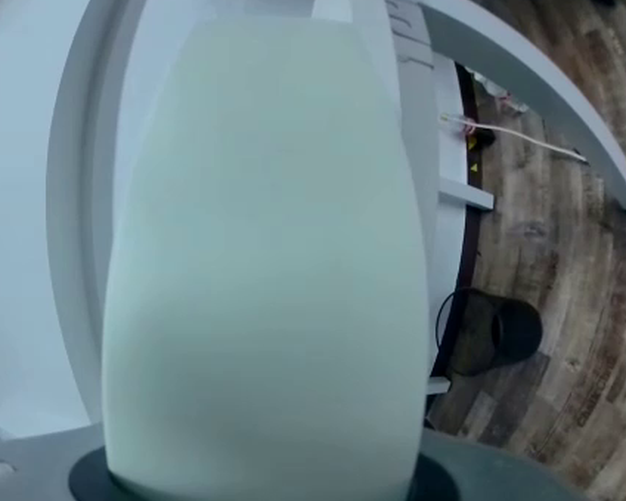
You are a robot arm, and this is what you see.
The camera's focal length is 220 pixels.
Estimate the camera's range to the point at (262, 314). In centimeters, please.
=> Roughly 5 cm.
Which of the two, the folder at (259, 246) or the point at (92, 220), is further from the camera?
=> The point at (92, 220).
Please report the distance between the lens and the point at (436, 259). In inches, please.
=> Roughly 30 in.
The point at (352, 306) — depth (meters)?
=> Roughly 0.06 m.
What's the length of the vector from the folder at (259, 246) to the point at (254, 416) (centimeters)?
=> Roughly 4 cm.
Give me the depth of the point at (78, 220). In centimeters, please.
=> Roughly 55 cm.
